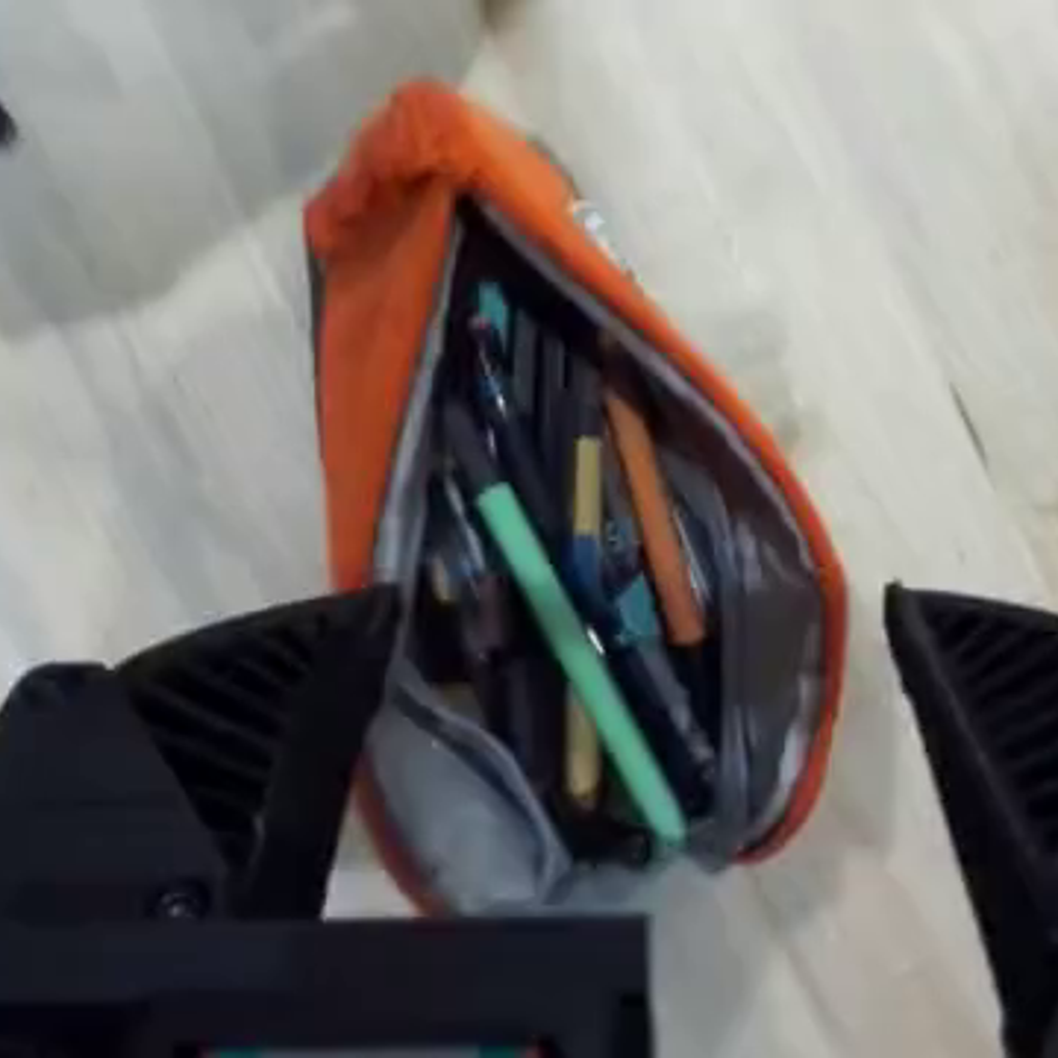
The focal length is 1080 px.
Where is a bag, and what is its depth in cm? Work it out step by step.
Pixel: (565, 630)
Opposite edges: (544, 158), (621, 895)
Size in the image = √((621 - 544)² + (895 - 158)²) = 741 px
Actual size ≈ 22.3 cm
Depth = focal length × actual size / size in the image = 1080 × 22.3 / 741 = 32.5 cm
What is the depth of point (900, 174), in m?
0.359
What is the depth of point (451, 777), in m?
0.292
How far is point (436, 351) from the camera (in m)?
0.244
